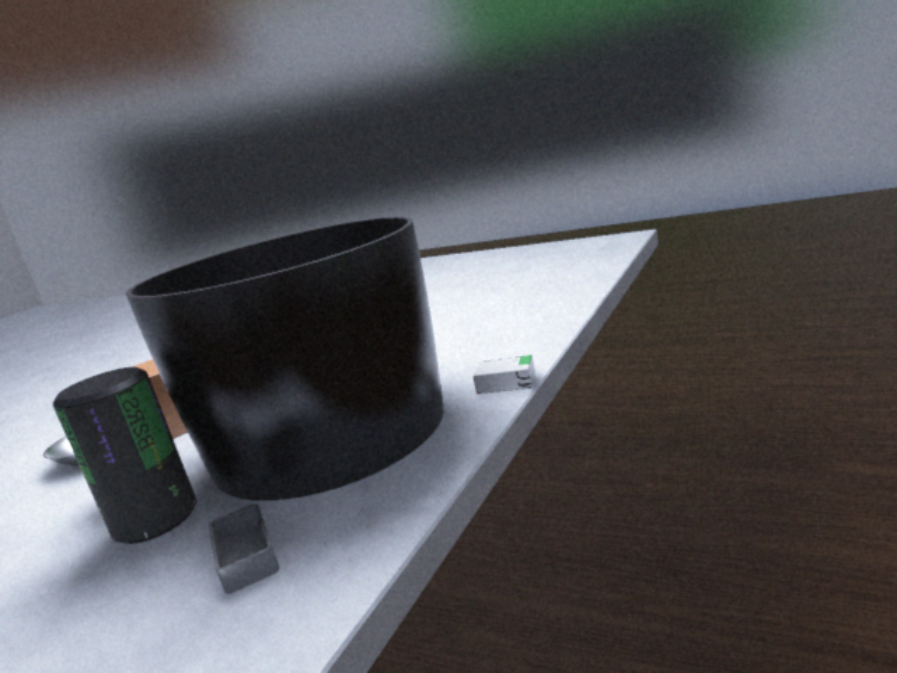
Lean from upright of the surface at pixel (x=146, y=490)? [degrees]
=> 0°
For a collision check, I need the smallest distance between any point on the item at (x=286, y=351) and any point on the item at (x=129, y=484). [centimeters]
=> 1 centimetre
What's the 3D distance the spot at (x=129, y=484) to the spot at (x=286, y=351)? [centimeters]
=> 15 centimetres
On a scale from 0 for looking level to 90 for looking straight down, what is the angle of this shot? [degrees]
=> 17°
